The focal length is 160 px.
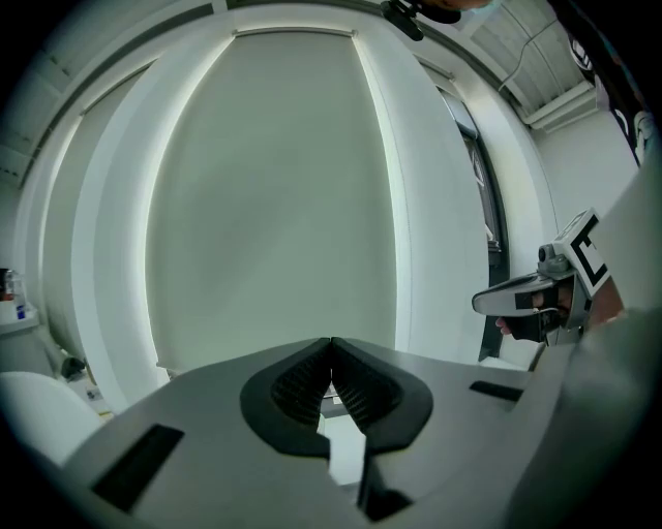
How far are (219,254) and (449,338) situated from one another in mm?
626

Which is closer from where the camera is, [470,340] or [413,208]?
[470,340]

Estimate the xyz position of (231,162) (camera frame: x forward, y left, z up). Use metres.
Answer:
(0.375, 0.304, 0.304)

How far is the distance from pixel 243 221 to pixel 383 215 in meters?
0.397

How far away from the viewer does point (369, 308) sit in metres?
0.433

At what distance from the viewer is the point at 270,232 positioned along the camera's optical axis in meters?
0.393

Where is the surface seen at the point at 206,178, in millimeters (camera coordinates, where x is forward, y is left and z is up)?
(363, 380, 259)

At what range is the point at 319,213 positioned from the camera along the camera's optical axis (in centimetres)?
41.3

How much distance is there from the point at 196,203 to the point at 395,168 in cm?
61.9

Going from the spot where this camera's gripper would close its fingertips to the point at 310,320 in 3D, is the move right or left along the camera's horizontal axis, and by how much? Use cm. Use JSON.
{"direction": "left", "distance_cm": 6.6}

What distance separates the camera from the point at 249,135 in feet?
1.255

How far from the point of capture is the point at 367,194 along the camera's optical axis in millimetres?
436

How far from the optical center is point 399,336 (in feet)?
1.437

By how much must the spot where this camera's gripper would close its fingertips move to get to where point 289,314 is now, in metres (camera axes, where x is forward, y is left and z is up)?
(0.289, 0.123, -0.084)

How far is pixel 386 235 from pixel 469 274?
9.52 inches

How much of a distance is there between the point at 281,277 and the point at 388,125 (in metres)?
0.615

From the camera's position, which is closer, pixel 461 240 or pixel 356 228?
pixel 461 240

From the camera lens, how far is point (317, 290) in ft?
1.347

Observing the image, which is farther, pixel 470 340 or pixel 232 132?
pixel 232 132

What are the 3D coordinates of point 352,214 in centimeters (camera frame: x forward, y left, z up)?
(42.8, -5.7, 13.9)

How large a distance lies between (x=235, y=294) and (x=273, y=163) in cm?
38.8

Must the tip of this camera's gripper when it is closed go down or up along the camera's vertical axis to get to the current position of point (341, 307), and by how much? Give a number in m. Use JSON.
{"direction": "down", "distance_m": 0.068}

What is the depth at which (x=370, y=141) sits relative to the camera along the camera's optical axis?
44.3 centimetres

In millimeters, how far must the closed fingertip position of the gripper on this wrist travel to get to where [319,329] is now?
330

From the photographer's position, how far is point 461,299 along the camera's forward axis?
28.5 centimetres
